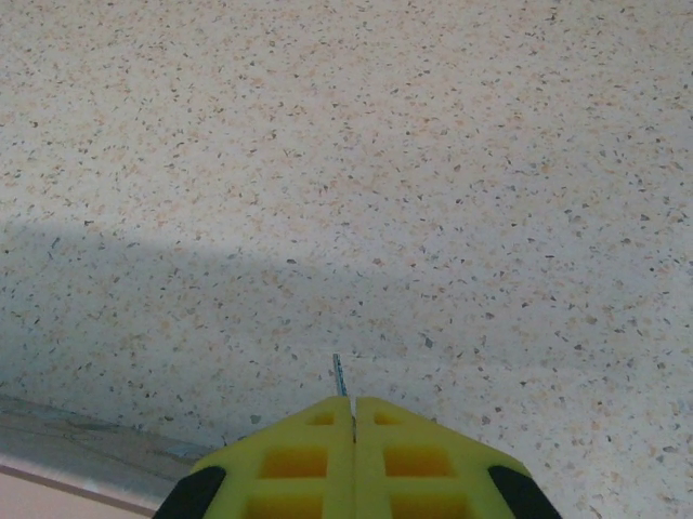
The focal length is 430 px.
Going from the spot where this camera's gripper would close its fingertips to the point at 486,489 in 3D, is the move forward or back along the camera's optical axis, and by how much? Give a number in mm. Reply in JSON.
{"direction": "back", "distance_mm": 35}

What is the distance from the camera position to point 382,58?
23.2 cm

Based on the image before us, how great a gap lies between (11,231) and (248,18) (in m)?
0.179

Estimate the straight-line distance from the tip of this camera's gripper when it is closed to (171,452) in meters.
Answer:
0.085

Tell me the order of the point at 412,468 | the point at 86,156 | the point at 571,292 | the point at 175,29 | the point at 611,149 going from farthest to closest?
the point at 175,29
the point at 86,156
the point at 611,149
the point at 571,292
the point at 412,468

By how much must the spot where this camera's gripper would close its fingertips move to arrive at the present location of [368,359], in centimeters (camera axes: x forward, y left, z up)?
(8.4, -0.7, -0.5)

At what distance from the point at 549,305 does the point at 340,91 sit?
0.493 ft

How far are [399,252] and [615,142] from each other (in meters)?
0.117

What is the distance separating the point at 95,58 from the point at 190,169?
4.36 inches

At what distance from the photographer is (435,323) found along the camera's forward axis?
0.180 m

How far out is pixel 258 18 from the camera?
25.3cm

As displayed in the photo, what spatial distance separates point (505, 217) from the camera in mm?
193

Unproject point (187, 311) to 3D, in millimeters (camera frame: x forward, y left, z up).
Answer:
(193, 73, -22)

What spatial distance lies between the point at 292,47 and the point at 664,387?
0.245m

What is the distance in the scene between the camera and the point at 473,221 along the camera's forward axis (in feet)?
0.636

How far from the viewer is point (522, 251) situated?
0.187 meters

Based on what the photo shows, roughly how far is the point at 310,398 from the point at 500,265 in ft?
0.327

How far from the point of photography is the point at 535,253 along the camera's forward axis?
18.6 centimetres

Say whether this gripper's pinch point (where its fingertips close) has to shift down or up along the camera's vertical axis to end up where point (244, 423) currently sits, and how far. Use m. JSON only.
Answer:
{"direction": "down", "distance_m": 0.031}

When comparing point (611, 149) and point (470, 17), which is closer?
point (611, 149)

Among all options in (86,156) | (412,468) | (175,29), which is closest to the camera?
(412,468)

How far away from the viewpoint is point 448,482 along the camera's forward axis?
0.060 m

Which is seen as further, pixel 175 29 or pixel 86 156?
pixel 175 29

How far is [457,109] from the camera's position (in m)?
0.216

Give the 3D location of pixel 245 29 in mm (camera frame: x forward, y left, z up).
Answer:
(251, 61, 140)

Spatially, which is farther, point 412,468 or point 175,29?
point 175,29

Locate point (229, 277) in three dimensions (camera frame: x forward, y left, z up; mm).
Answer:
(197, 55, -6)
